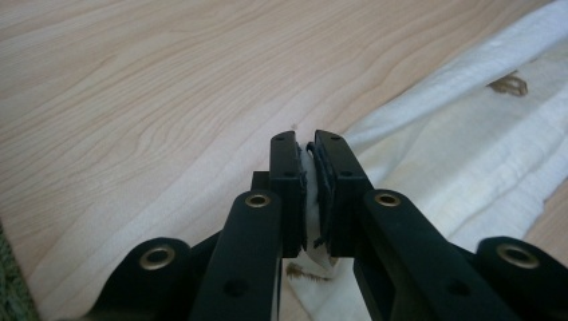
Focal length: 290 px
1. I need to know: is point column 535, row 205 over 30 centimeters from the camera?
no
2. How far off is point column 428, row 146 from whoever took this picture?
17.5 centimeters
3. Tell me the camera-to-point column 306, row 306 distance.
13.7 centimeters
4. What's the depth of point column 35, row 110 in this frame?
17.8 centimeters
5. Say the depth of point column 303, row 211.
8.8 centimeters
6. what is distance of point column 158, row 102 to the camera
18.5 centimeters
